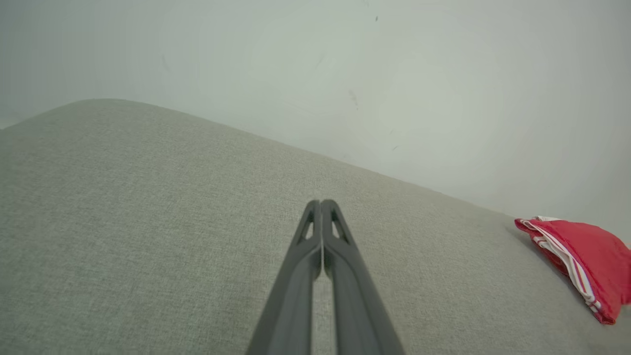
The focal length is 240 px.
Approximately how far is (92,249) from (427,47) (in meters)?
0.626

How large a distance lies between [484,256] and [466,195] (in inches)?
19.45

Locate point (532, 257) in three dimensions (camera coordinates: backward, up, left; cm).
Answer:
(-38.0, -14.0, -35.8)

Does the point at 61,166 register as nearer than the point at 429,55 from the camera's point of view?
Yes

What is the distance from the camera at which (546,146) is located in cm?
66.1

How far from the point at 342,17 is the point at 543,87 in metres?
0.522

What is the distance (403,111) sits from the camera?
1.965 feet

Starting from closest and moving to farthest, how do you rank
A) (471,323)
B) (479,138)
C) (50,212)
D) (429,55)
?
1. (50,212)
2. (471,323)
3. (429,55)
4. (479,138)

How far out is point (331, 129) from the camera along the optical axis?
0.621 metres

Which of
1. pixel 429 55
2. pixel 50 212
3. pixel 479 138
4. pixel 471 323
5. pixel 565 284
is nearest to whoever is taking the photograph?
pixel 50 212

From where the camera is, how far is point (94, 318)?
5.37 inches

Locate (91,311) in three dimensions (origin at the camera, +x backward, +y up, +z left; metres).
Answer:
(-0.139, -0.084, 0.131)

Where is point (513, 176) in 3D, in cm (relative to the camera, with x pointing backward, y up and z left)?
(-71.8, -1.7, -61.0)

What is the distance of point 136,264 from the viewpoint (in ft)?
0.553

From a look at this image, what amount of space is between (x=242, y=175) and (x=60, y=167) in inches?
6.53

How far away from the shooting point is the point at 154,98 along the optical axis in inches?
22.57

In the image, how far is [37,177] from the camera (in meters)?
0.202

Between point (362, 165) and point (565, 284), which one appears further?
point (362, 165)

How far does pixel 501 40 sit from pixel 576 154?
0.468 m

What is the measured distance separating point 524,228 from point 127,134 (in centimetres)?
62.9

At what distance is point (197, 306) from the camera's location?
159 millimetres

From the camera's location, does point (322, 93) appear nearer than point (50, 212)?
No

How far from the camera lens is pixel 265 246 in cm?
21.0
